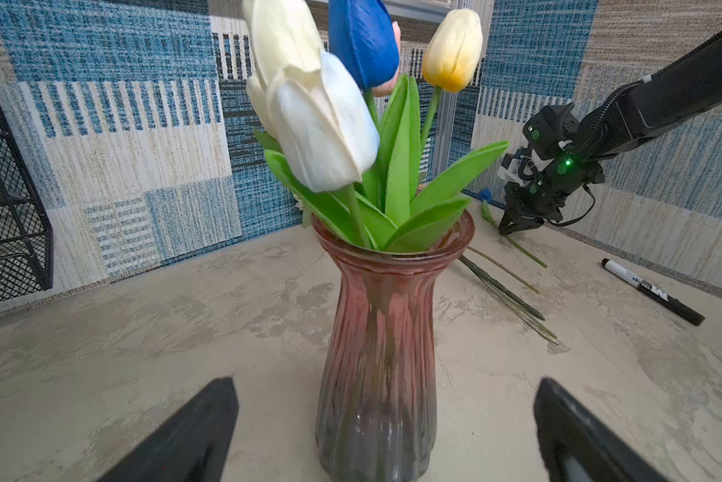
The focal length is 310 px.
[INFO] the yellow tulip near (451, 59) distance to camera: 18.7 cm.
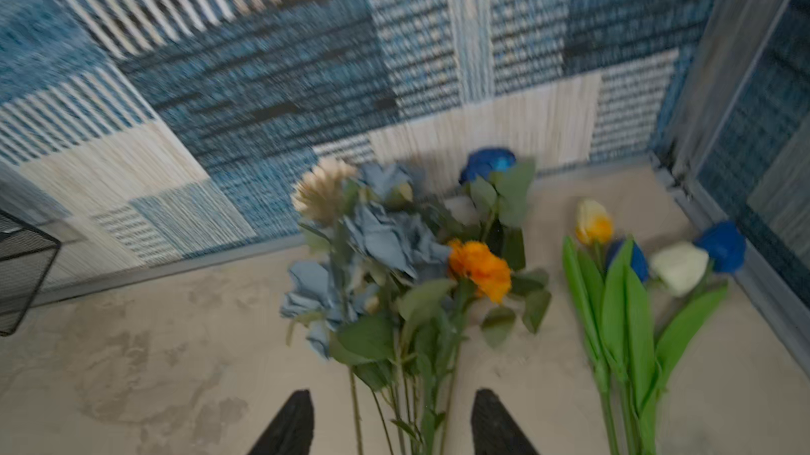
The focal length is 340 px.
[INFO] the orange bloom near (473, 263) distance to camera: 29.3 cm.
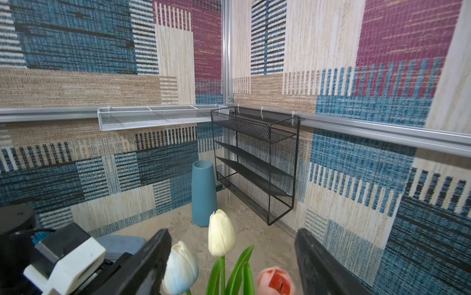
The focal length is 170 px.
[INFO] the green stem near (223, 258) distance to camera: 20.2 cm.
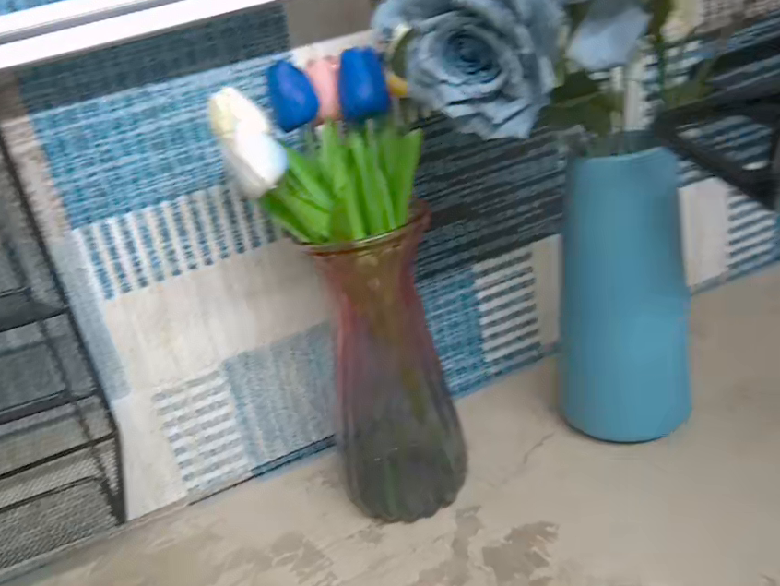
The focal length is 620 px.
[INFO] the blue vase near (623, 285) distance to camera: 45.2 cm.
